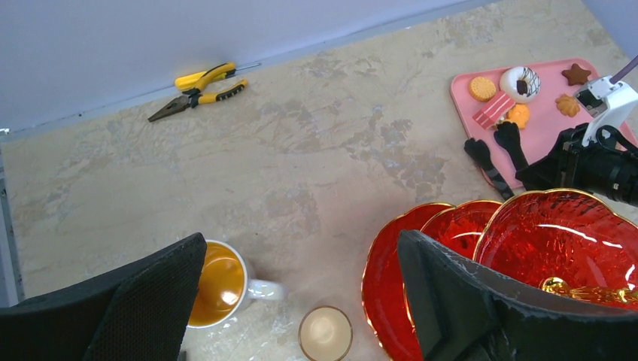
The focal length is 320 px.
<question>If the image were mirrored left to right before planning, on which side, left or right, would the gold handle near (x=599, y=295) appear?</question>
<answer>left</answer>
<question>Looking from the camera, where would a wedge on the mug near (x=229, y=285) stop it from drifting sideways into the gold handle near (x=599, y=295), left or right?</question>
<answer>right</answer>
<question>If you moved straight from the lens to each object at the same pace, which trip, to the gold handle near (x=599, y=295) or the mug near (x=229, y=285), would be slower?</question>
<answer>the mug</answer>
